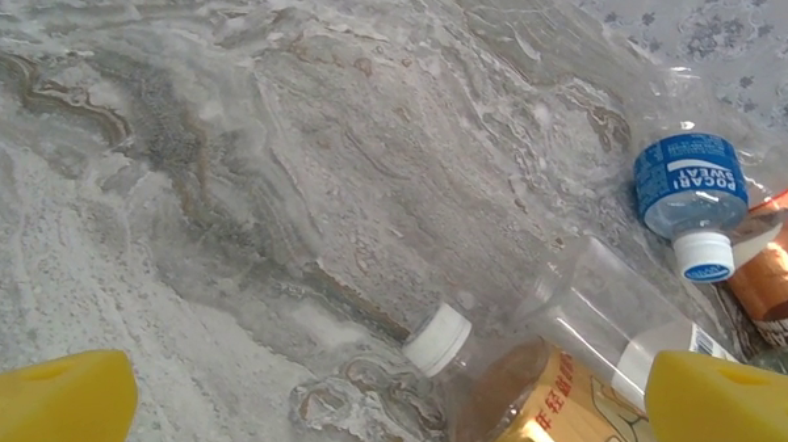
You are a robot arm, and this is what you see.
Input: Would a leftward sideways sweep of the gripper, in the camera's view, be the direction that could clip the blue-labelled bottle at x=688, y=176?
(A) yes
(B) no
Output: (B) no
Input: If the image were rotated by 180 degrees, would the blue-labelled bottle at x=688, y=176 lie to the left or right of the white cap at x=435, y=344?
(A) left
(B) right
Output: (A) left
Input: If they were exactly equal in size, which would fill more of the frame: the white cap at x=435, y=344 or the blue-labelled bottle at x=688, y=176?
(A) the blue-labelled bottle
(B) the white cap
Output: (B) the white cap
